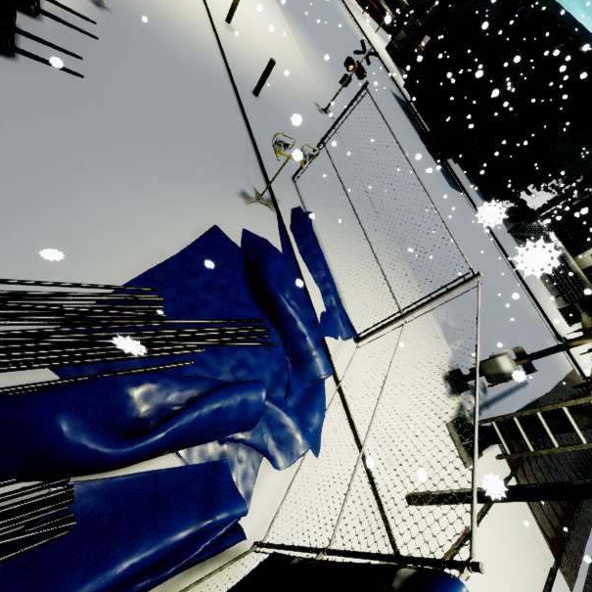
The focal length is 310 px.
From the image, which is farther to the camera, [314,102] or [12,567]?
[314,102]

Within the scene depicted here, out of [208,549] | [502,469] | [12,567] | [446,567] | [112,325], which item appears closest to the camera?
[446,567]

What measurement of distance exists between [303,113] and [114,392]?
12.2m

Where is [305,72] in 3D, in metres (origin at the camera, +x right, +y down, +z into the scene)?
(0.47, -10.48, 14.94)

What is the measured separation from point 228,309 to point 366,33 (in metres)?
39.0

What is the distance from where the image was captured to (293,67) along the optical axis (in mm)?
14276

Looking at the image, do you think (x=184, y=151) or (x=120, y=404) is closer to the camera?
(x=120, y=404)

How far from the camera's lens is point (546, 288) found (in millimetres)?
24852

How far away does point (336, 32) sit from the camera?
2508cm

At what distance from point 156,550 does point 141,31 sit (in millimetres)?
11633

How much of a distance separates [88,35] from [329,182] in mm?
7109

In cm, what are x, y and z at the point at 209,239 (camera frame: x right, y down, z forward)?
(-175, -115, 643)

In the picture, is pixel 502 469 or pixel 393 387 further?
pixel 502 469

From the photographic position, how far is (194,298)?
5.54 meters

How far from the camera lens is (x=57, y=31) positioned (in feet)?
22.5

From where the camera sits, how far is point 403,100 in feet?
92.8

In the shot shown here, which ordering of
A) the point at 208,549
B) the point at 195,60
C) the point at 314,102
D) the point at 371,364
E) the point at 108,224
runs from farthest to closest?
the point at 314,102
the point at 195,60
the point at 371,364
the point at 108,224
the point at 208,549

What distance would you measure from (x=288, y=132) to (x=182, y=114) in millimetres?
3886

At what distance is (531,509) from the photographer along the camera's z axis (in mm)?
8626

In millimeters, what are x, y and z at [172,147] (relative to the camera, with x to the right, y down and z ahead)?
(-2794, -3363, 7202)

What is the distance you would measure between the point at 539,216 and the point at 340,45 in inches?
1039

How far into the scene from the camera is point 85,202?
5.28 meters

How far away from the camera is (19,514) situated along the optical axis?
3058mm
